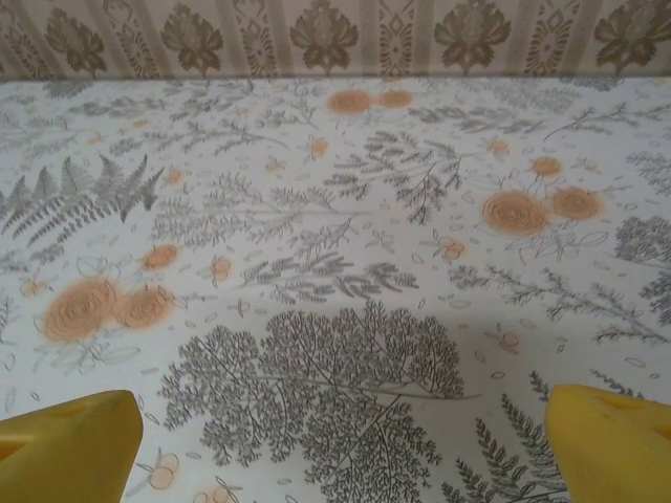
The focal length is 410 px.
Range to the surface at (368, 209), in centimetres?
28.2 cm

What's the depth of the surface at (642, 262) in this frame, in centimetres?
23.7 cm

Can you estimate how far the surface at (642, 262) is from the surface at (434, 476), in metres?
0.174 m

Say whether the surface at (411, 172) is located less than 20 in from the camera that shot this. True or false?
true

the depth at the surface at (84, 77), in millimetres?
481 mm

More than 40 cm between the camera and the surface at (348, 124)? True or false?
false

